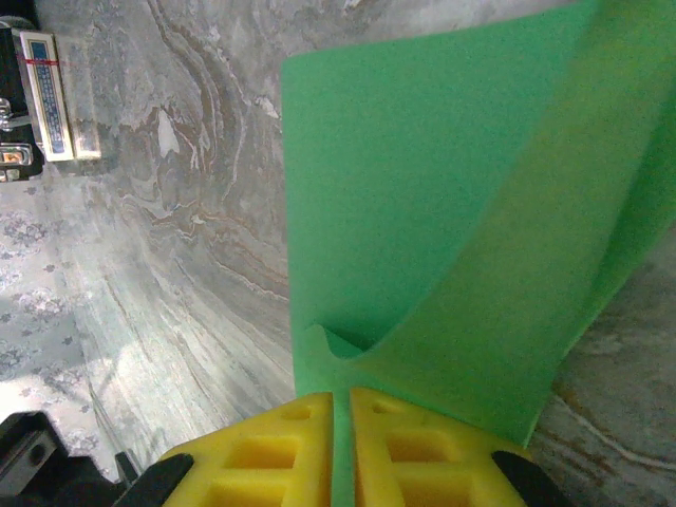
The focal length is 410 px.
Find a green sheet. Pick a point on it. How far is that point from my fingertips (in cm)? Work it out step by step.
Where the fingertips would meet: pixel (344, 410), depth ≈ 9.3 cm
Green sheet: pixel (482, 173), depth ≈ 6.0 cm
Ahead = object depth - fingertip depth = 6.0 - 9.3 = -3.3 cm
Right of the fingertips ≈ 2.0 cm
Down from the fingertips ≈ -4.7 cm
Straight-line distance = sqrt(ahead^2 + right^2 + down^2) = sqrt((-3.3)^2 + 2.0^2 + (-4.7)^2) = 6.1 cm
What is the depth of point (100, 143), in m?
0.248
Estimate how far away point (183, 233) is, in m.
0.168
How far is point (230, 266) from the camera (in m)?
0.139
